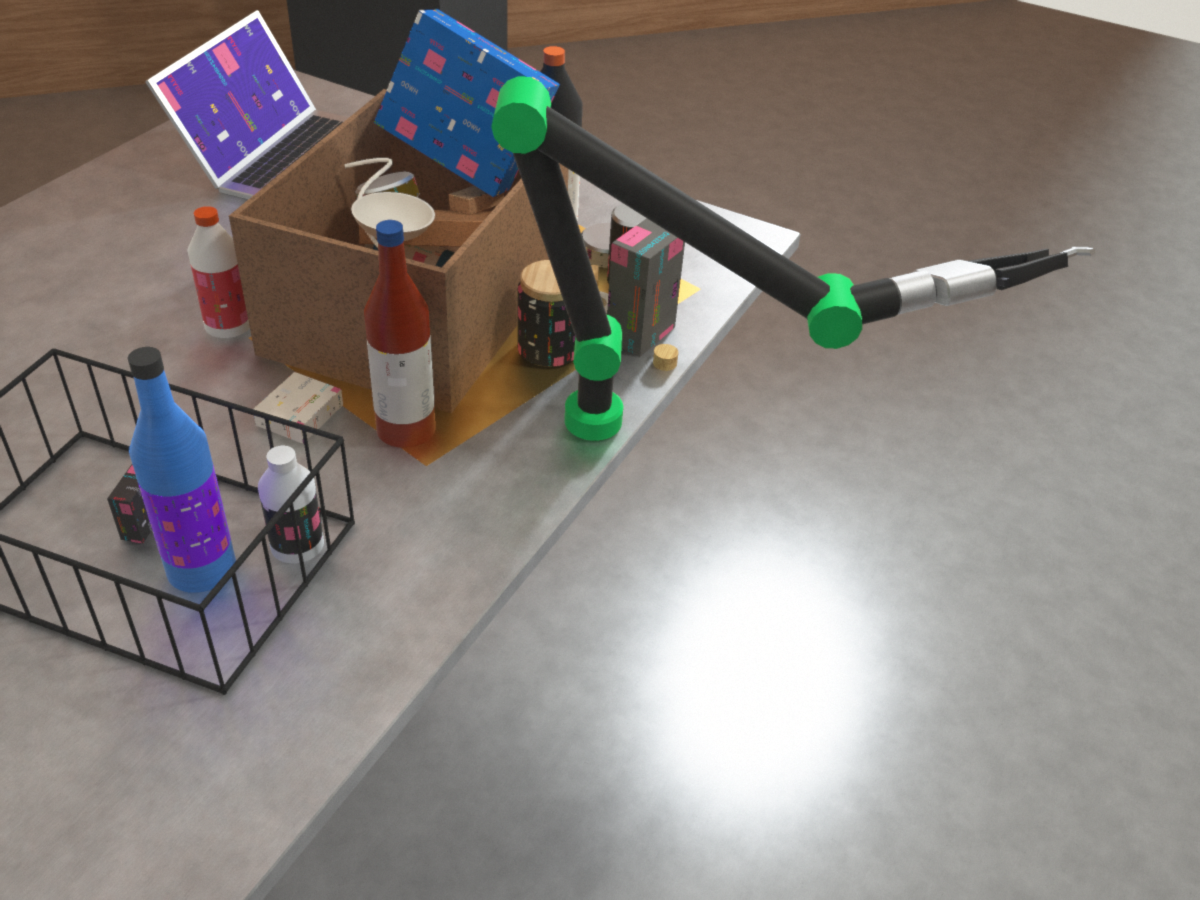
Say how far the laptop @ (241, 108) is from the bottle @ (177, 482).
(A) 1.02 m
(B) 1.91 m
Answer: A
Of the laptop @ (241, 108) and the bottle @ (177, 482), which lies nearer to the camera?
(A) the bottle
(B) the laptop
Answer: A
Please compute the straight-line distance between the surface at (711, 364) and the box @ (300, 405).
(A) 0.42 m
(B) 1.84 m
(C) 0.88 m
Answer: B
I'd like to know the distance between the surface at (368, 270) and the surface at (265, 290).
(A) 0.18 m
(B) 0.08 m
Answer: A
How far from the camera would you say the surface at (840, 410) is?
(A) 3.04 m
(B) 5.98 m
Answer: A
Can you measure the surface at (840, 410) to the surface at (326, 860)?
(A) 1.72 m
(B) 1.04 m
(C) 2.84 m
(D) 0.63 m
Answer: A
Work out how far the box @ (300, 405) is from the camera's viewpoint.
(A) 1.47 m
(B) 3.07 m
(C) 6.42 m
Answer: A
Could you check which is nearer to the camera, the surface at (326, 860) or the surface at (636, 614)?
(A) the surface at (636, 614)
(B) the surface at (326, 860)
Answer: B
